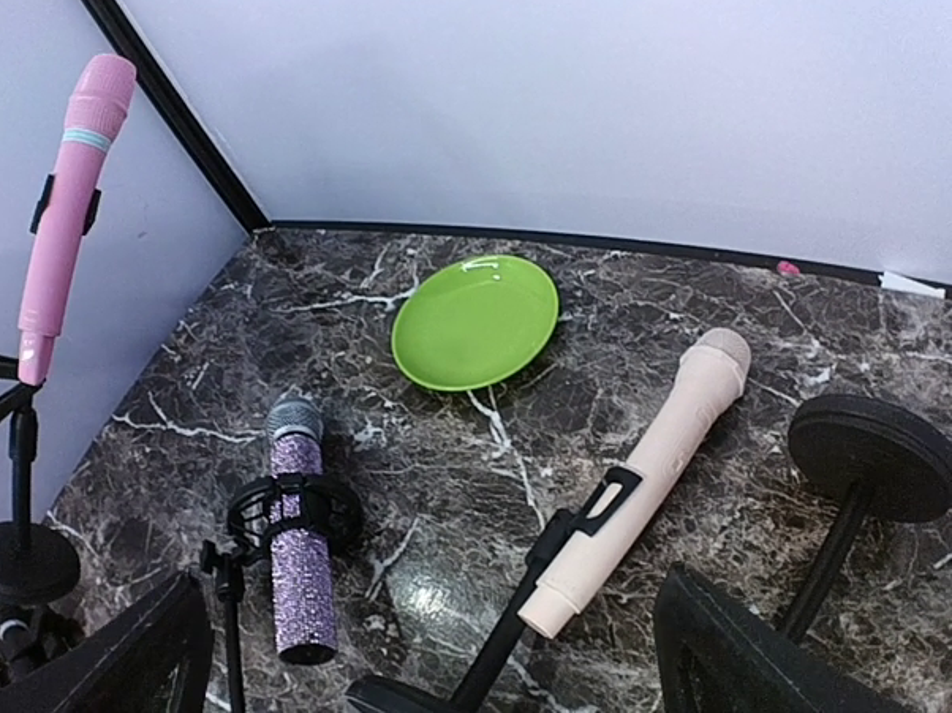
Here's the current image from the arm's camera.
Query: Imagine showing someone this image flipped left-to-right; which object would they see farther left, the beige microphone located at x=710, y=377 or the glittery purple microphone located at x=304, y=579?
Result: The beige microphone
Query: In the camera's view, which way, right or left, should the glittery purple microphone located at x=304, y=579 be pushed to move it away from the gripper?
Result: Left
